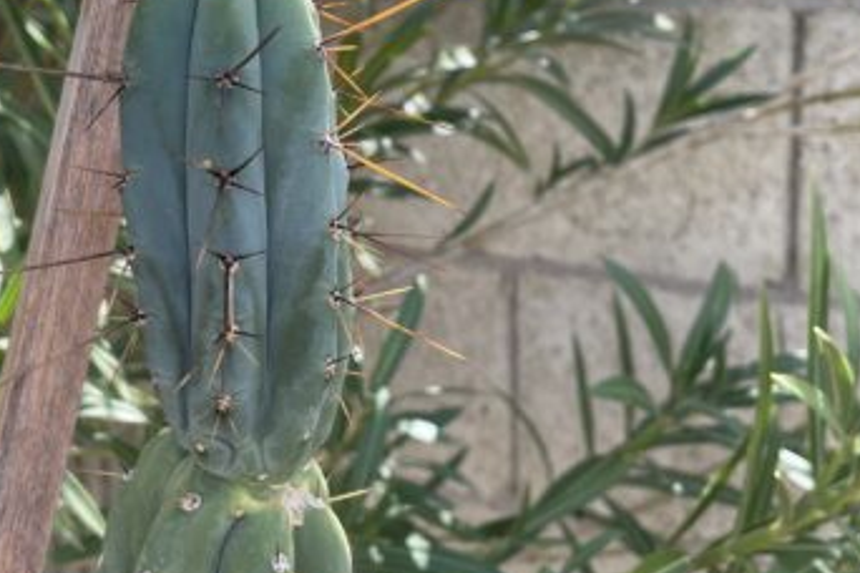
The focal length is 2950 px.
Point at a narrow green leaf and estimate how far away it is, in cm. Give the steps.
Position in the image: (818, 320)
Opposite edges: (815, 473), (818, 197)
Size in pixels = √((818 - 815)² + (473 - 197)²) = 276 px
Real size ≈ 14.9 cm
Distance = focal length · real size / size in pixels = 2950 · 14.9 / 276 = 159.3 cm
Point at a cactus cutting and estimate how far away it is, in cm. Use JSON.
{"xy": [237, 209], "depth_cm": 116.3}
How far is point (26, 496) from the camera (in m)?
1.268
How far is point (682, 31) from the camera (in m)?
1.975
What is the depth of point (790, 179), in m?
1.950
